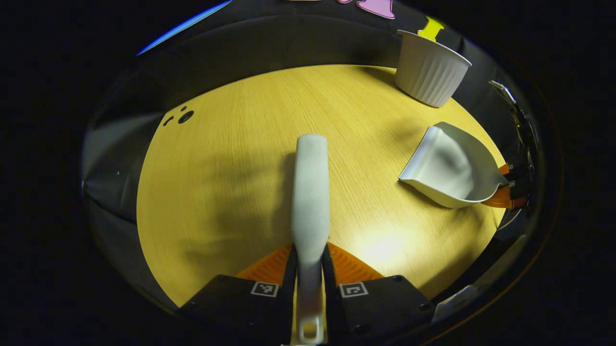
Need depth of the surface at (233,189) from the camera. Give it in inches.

7.5in

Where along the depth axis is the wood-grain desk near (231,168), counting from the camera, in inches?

8.1in

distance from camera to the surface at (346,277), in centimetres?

7.9cm

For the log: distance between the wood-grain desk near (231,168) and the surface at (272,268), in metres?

0.168m

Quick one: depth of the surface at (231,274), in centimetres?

13.7cm

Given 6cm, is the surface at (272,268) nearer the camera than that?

No

